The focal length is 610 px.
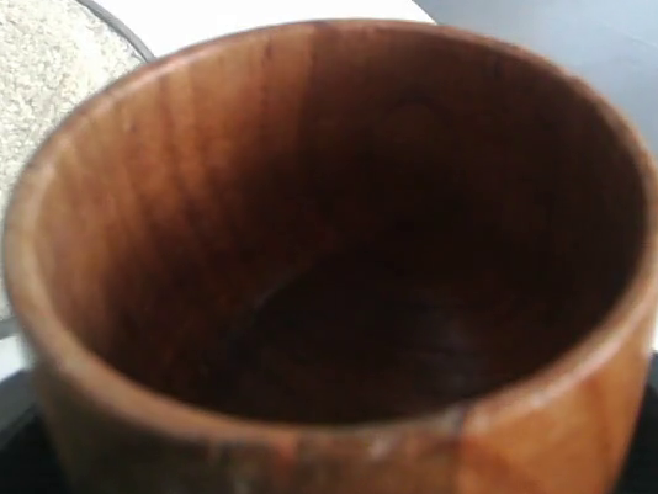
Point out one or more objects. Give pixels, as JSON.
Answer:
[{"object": "cup", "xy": [348, 244]}]

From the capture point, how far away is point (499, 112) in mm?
94

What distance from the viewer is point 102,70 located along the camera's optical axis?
33.8 centimetres

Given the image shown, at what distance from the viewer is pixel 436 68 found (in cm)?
9.5

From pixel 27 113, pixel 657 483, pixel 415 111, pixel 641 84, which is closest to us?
pixel 657 483

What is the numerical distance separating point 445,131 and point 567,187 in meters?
0.02

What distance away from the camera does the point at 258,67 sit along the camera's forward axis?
9.5 cm

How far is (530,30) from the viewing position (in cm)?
67.4

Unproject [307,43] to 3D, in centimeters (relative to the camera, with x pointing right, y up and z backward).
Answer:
(-0.3, 3.2, -9.4)

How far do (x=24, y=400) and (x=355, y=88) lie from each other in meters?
0.07

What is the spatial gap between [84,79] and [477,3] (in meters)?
0.52

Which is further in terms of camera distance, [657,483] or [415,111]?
[415,111]

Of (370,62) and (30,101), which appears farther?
(30,101)

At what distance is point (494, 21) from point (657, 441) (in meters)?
0.70

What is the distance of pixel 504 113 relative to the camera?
0.09 meters

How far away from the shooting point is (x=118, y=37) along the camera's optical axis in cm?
35.1

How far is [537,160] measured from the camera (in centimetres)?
9.3

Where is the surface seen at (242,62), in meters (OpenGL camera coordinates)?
(-0.014, 0.029, -0.093)
